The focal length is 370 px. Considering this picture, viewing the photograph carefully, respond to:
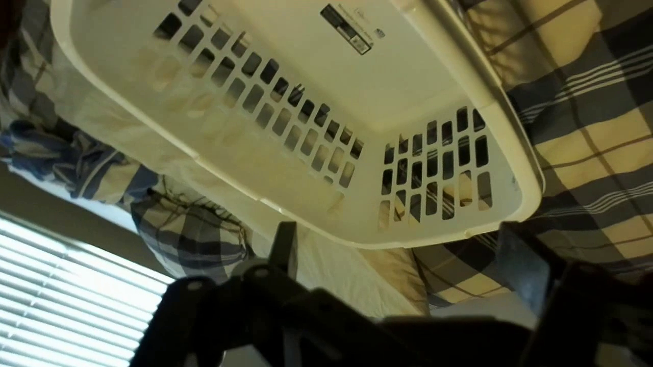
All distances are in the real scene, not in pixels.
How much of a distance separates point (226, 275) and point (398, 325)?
1307 millimetres

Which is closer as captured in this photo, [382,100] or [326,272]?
[382,100]

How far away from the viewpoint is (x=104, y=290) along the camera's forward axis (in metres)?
1.683

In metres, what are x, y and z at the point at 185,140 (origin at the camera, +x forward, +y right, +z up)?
(0.604, -0.230, 0.072)

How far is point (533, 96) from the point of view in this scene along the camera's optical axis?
2.053 feet

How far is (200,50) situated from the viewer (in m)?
0.602

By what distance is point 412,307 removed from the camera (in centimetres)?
85.4

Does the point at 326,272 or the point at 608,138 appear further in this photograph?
the point at 326,272

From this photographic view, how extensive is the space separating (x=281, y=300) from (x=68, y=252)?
192.4 cm

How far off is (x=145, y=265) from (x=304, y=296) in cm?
194.2

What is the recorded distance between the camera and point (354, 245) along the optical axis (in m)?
0.708

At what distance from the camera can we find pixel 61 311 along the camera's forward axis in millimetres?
1584

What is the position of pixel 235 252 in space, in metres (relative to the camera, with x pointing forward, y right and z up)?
(1.199, -0.298, -0.213)

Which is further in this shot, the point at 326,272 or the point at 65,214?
the point at 65,214

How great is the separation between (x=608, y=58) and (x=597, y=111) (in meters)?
0.099

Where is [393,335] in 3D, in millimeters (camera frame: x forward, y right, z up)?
(87, 15, -35)

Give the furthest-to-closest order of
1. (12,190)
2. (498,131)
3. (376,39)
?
(12,190) → (376,39) → (498,131)

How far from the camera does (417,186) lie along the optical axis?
69.8cm

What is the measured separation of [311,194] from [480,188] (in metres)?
0.328

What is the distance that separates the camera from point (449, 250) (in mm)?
835

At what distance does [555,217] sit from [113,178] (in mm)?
1085

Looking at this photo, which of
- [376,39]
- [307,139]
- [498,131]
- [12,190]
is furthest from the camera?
[12,190]

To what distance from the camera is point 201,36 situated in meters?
0.600
